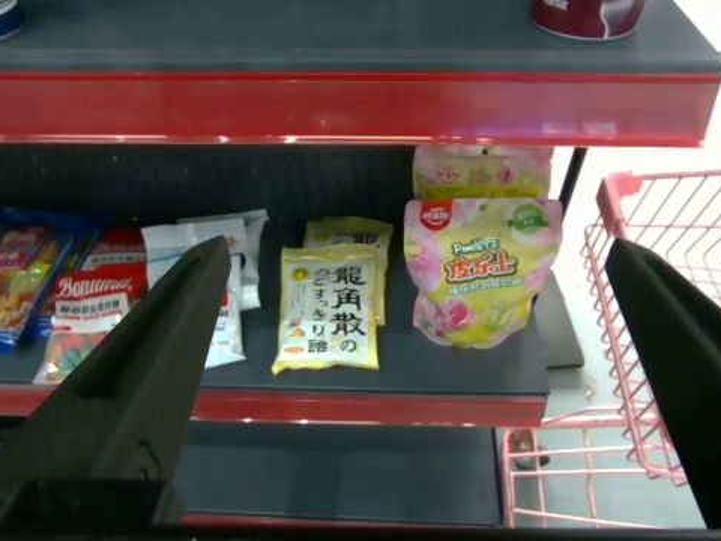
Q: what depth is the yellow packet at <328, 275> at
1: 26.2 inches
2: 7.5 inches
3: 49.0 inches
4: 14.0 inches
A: 1: 26.2 inches
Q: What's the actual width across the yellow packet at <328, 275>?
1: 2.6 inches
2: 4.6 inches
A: 2: 4.6 inches
